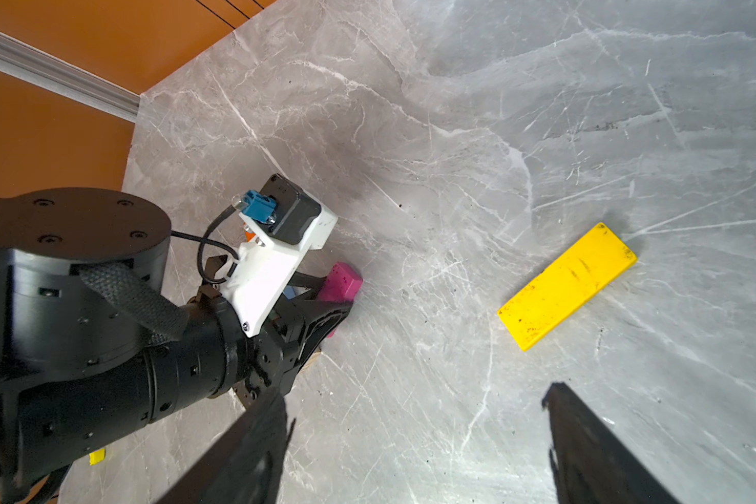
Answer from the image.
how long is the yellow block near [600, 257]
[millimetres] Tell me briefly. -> It comes to about 89 millimeters.
